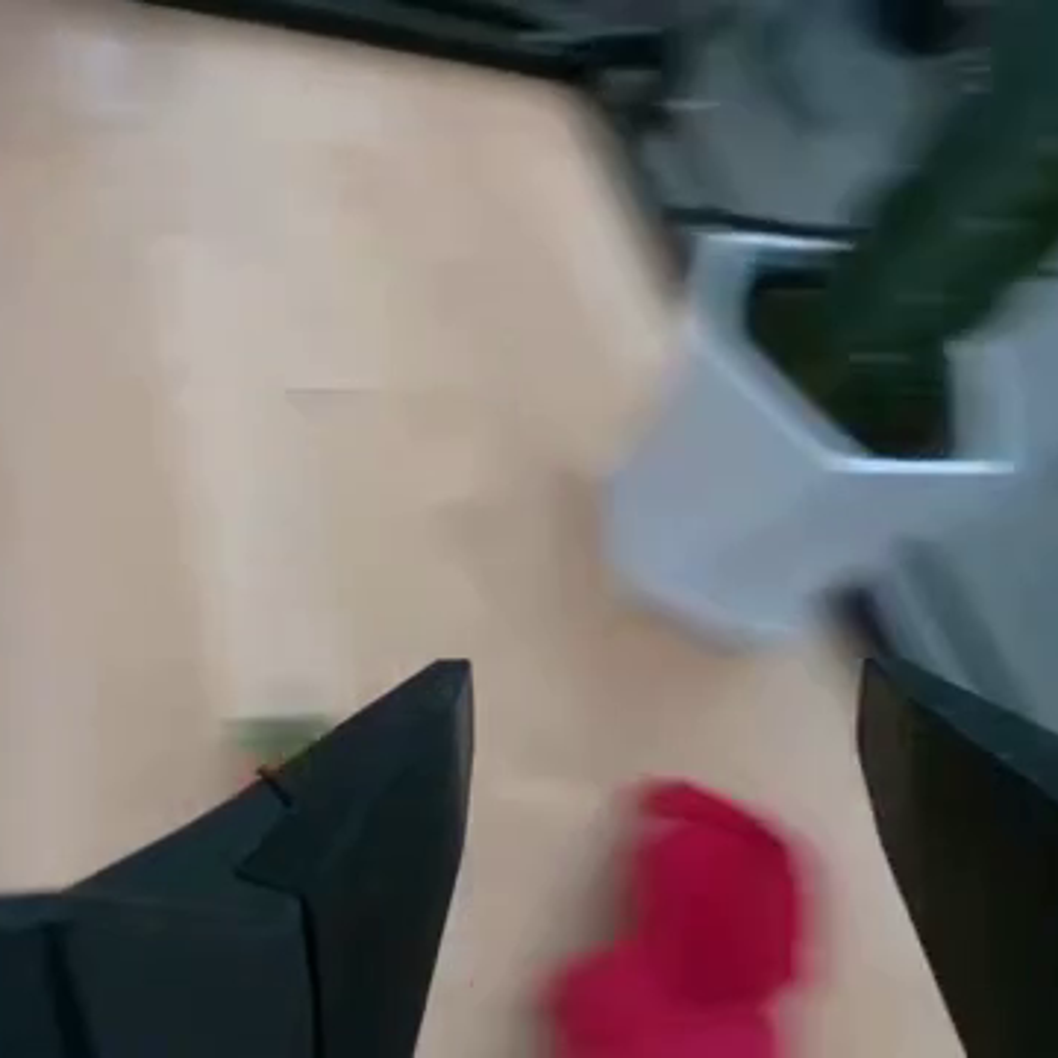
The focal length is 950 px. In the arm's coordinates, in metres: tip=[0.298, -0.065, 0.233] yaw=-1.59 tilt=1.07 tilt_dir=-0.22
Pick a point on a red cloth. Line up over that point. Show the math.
Red cloth: at (668, 997)
Going straight down, the gripper lands: below the image
Offset right in the image ~ 0.099 m
Offset up in the image ~ 0.020 m
Image right, in the arm's axes = (cos(yaw), sin(yaw)) = (cos(-1.59), sin(-1.59)) = (-0.019, -1.000)
Image up, in the arm's axes = (-sin(yaw), cos(yaw)) = (1.000, -0.019)
Move = offset right * image right + offset up * image up = 0.099 * (-0.019, -1.000) + 0.020 * (1.000, -0.019) = (0.018, -0.099) m
Goal = tip + move = (0.298, -0.065) + (0.018, -0.099) = (0.316, -0.164) m
Length of the move = sqrt(0.018**2 + (-0.099)**2) = 0.101 m
Lined up to begin with (within 0.02 m)? 0.101 >= 0.02, so no
